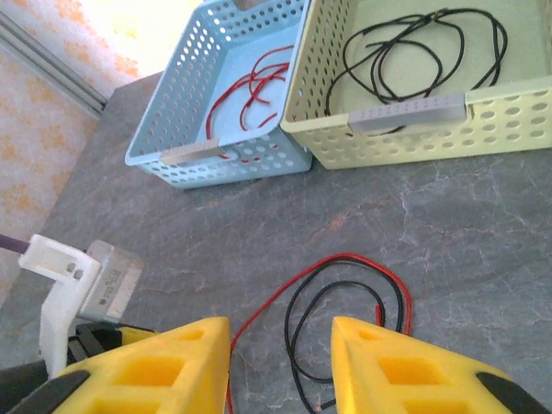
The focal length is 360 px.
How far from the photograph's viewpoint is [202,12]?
1.732ft

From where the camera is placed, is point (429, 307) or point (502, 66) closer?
point (429, 307)

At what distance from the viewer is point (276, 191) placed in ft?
1.268

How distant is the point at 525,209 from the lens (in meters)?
0.256

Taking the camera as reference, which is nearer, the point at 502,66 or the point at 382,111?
the point at 382,111

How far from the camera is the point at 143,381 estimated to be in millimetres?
72

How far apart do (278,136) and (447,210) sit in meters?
0.155

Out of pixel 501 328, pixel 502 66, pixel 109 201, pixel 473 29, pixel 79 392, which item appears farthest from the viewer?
pixel 109 201

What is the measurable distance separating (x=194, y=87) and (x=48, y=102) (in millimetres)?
398

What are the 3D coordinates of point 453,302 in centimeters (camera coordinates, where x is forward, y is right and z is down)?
(25.3, 12.5, 6.8)

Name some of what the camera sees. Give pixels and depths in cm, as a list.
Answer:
- blue basket [180, 101]: 48.4 cm

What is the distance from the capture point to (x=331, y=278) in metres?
0.308

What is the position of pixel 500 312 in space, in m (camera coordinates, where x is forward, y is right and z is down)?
(0.236, 0.148, 0.070)

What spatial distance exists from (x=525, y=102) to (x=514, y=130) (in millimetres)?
36

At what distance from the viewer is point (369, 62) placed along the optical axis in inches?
15.81

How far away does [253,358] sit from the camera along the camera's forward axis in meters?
0.309

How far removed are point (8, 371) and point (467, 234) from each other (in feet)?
1.006

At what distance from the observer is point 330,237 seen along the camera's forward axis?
12.88 inches
